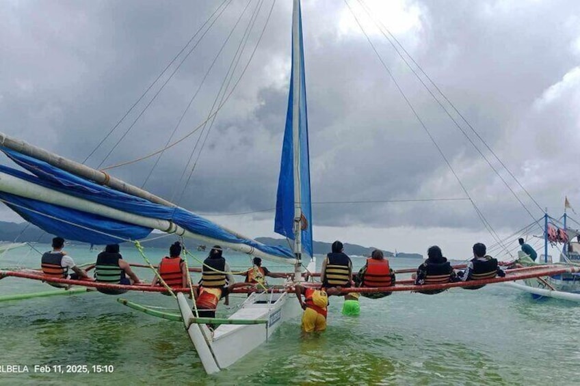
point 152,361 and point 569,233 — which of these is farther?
point 569,233

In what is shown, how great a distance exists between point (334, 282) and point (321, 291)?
1.28 feet

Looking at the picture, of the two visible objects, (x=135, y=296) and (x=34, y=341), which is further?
(x=135, y=296)

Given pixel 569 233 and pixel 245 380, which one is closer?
pixel 245 380

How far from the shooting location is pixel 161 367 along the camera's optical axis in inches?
284

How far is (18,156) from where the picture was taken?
18.5 feet

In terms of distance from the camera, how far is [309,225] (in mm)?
13961

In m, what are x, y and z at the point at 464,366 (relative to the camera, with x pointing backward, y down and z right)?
(-8.18, 3.62, 3.62)

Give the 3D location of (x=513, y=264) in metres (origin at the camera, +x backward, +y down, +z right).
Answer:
(-12.81, 2.34, 7.28)

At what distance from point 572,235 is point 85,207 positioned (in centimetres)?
2899

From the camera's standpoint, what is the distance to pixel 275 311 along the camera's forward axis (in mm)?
9664

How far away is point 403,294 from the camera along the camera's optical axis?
90.7 feet

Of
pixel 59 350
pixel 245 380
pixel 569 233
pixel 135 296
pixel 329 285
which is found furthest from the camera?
pixel 569 233

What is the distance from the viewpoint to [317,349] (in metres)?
8.95

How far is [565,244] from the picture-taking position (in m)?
25.4

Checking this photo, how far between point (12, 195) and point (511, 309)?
70.7 ft

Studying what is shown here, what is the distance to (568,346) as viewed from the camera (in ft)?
35.9

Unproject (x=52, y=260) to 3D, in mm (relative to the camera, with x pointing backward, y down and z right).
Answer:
(-9992, 1723, -6046)

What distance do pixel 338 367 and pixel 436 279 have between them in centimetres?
359

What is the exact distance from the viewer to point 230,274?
30.3 ft

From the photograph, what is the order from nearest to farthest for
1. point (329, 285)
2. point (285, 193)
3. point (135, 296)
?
point (329, 285), point (285, 193), point (135, 296)

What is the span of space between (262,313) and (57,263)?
5.52 meters

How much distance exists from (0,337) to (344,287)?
808 centimetres
